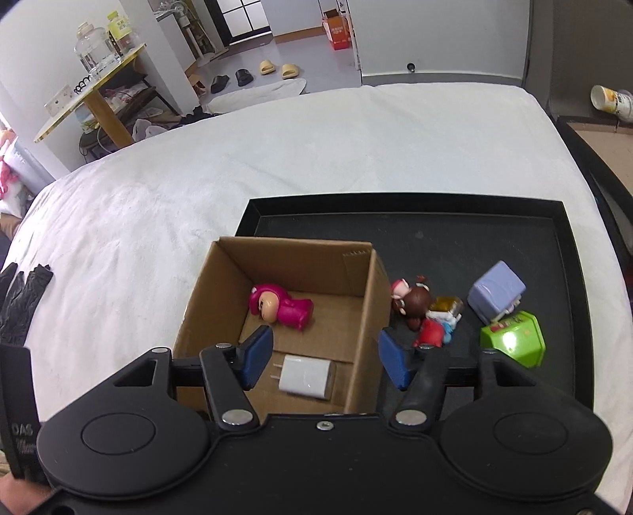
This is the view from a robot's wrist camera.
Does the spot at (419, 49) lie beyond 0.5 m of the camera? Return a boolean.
True
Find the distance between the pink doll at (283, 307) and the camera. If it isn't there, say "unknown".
0.270 m
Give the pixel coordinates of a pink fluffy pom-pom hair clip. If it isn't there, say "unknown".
unknown
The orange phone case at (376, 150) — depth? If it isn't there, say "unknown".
unknown
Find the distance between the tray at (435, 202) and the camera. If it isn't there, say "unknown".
0.311 m
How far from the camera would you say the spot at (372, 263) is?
0.204 m
